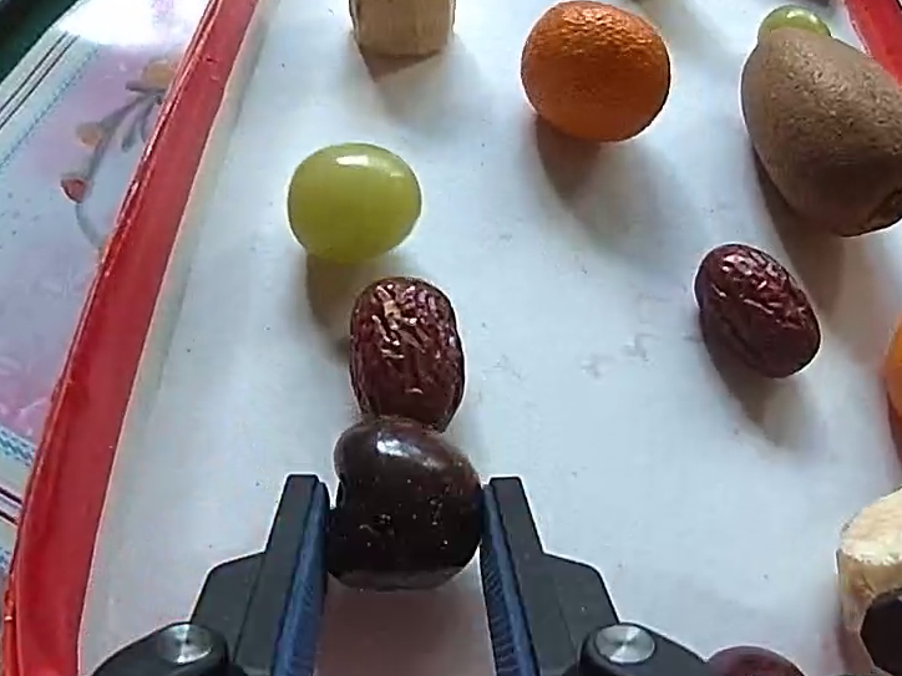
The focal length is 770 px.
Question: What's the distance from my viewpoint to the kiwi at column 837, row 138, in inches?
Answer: 6.2 inches.

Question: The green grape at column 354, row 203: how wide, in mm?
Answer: 27 millimeters.

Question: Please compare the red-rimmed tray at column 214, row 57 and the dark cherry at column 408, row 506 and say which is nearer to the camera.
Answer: The dark cherry.

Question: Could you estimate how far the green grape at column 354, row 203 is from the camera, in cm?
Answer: 14.4 centimeters.

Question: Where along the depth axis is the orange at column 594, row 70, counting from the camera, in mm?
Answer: 158 millimeters.

